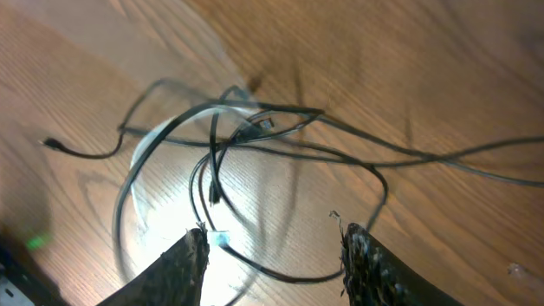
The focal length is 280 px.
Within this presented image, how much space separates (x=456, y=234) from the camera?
1.053 ft

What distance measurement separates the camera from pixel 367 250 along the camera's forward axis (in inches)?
3.14

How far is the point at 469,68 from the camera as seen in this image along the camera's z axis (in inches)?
12.15

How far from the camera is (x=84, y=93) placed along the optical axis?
380 mm

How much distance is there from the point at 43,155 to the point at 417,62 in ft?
1.67

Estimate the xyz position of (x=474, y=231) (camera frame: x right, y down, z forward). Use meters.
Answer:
(0.228, 0.088, 0.318)

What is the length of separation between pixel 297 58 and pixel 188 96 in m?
0.14

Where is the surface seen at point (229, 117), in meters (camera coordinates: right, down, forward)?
(-0.054, -0.044, 0.351)

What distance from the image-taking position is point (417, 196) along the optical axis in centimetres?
32.5

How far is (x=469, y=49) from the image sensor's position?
0.31 m

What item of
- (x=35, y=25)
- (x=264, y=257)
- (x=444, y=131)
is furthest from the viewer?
(x=35, y=25)

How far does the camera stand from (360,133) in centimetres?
33.0

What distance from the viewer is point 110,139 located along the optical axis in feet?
1.24

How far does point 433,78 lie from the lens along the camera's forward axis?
1.032ft

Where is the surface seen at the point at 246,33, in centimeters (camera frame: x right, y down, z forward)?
(-3.1, -14.6, 34.2)

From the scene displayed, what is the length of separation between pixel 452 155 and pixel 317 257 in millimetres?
195

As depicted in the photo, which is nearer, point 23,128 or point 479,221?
point 479,221

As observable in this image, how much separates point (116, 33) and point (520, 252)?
0.55 metres

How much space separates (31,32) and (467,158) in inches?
23.15

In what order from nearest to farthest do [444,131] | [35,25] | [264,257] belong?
[444,131], [264,257], [35,25]

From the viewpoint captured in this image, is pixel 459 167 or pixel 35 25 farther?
pixel 35 25

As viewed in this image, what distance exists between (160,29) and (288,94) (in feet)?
0.61

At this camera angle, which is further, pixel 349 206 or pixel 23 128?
pixel 23 128
